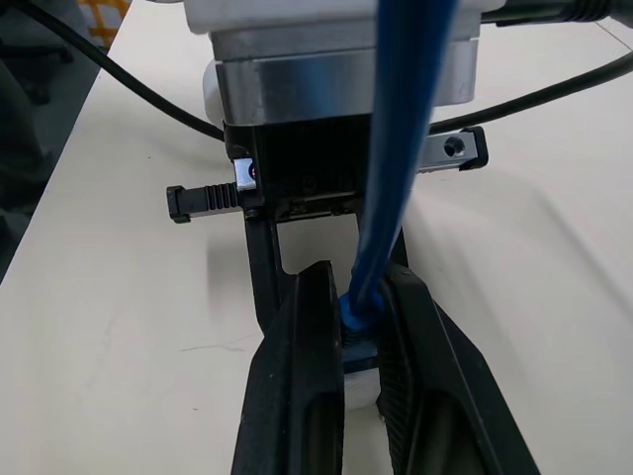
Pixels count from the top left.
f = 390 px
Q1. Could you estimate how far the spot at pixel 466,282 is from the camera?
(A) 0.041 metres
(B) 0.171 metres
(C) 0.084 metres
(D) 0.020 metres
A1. (B) 0.171 metres

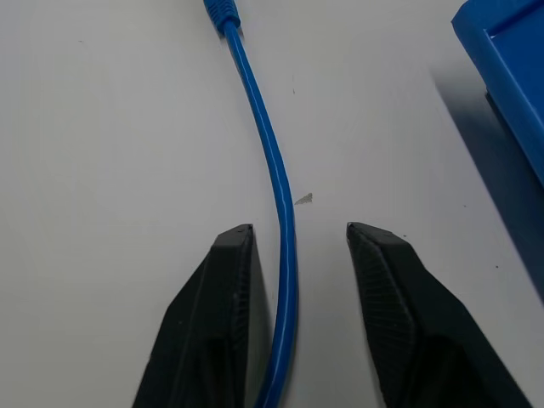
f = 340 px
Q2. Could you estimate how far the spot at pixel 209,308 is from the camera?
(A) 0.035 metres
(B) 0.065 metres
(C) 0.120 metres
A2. (B) 0.065 metres

